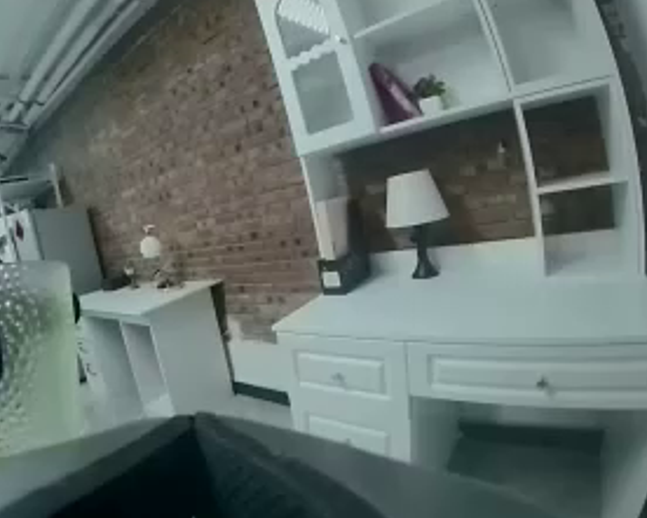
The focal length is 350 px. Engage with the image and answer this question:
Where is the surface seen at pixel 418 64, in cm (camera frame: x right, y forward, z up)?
(36.7, 121.3, 67.1)

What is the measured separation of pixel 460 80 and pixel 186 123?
141.6cm

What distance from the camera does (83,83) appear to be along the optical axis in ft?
7.171

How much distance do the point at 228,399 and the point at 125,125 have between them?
6.461 ft

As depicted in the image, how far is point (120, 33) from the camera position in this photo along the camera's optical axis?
6.085 ft

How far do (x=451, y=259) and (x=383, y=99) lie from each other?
0.599 meters

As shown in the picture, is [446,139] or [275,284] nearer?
[446,139]

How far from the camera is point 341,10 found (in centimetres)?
103.3

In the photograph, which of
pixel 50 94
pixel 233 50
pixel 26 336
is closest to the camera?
pixel 26 336

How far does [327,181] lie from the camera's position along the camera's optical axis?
4.486ft

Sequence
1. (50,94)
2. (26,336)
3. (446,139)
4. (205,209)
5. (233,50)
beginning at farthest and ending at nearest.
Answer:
1. (50,94)
2. (205,209)
3. (233,50)
4. (446,139)
5. (26,336)

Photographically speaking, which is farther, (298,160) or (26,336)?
(298,160)

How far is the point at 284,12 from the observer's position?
1.115 metres

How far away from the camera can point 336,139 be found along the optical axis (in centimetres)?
116.6

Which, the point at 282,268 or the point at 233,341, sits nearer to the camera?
the point at 282,268

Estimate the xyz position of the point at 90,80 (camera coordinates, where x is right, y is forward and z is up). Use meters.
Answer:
(-1.714, 2.142, 1.425)

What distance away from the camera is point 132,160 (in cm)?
211.9

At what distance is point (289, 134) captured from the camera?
1580 mm

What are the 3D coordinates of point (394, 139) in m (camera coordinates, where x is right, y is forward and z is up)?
(0.289, 1.390, 0.454)

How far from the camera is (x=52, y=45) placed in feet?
5.255

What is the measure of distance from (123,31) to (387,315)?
2366 millimetres

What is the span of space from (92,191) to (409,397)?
2761 millimetres

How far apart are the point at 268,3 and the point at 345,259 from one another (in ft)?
3.165
